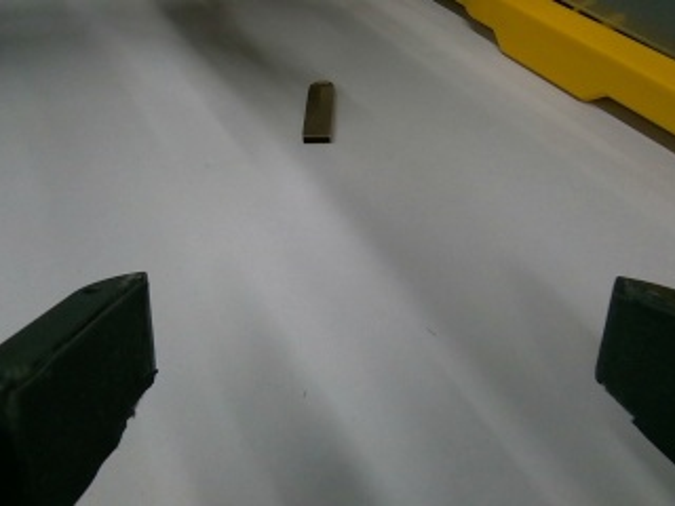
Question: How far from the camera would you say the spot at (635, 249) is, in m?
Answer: 0.157 meters

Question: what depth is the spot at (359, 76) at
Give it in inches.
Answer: 8.7 inches

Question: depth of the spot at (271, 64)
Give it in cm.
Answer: 23.3 centimeters

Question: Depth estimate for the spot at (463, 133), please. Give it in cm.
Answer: 19.5 centimeters

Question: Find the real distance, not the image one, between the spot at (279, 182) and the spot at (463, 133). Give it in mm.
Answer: 80 millimeters

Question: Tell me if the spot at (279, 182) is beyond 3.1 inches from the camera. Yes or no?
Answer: yes

